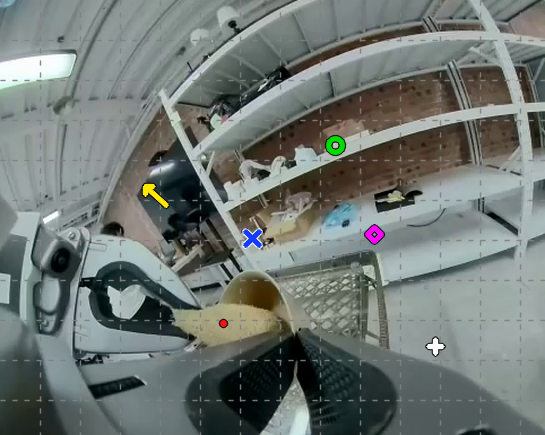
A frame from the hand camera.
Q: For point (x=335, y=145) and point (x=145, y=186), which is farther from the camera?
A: Point (x=145, y=186)
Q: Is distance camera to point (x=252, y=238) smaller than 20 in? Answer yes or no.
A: No
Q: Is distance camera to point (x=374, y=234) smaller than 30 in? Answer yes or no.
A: No
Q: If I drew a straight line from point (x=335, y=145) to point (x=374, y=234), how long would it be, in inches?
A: About 37.1 in
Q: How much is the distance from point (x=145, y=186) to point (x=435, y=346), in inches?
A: About 100.2 in
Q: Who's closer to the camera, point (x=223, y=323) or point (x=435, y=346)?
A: Point (x=223, y=323)
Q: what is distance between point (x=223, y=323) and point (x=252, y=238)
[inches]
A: About 45.7 in
